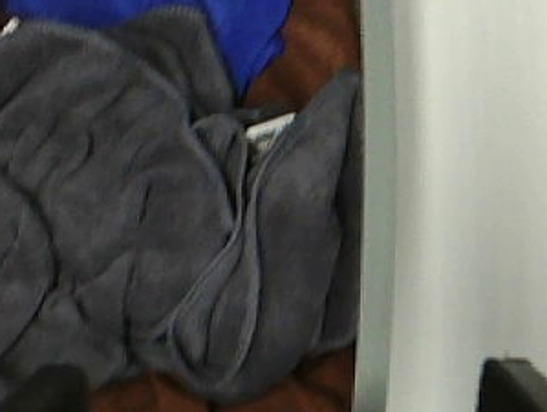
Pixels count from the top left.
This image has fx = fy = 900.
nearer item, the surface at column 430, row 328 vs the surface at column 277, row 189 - the surface at column 277, row 189
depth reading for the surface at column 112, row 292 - 16.4 inches
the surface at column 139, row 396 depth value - 16.2 inches
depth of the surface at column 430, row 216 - 18.1 inches
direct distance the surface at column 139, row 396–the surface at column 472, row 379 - 6.3 inches
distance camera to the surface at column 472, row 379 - 17.4 inches
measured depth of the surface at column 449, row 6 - 18.9 inches
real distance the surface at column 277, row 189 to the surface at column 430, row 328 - 4.7 inches
